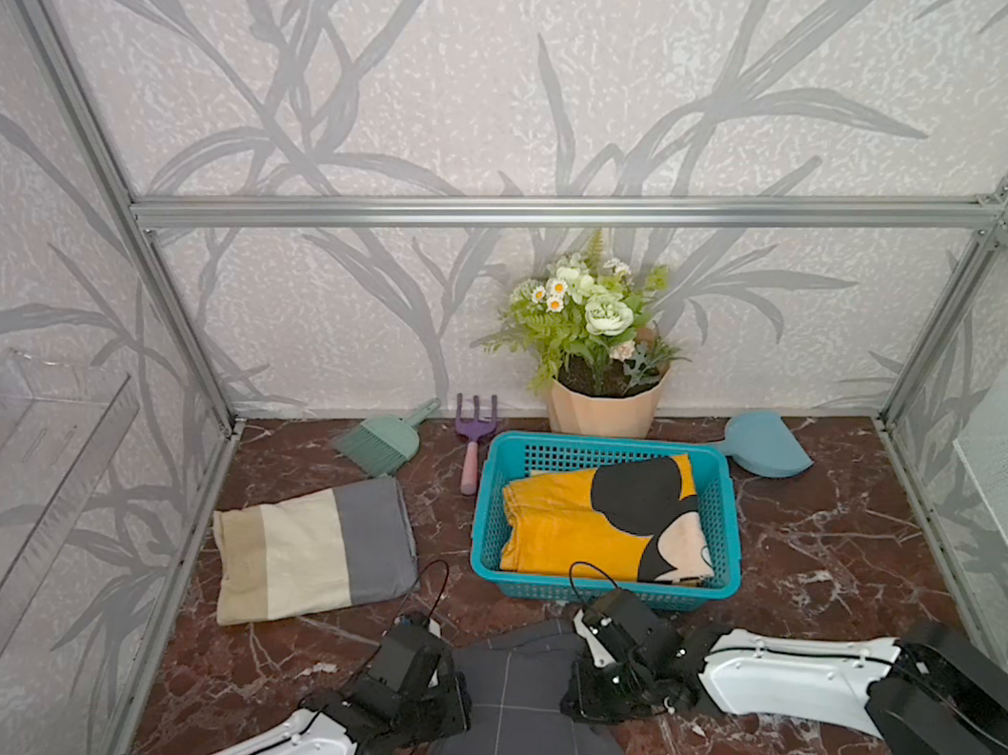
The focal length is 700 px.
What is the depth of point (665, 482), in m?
1.04
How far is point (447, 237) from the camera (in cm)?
101.7
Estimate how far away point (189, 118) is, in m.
0.88
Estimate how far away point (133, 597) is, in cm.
101.1
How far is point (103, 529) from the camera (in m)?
0.95
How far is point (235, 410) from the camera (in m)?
1.25
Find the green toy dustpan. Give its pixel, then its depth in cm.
(380, 447), 118.4 cm
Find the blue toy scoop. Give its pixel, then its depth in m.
(762, 443), 1.191 m
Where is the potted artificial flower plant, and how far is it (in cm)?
(581, 336), 92.3 cm
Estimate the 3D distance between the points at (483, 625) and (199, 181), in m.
0.72
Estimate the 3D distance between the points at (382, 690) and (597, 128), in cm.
73.3
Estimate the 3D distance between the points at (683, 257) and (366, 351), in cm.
53.3
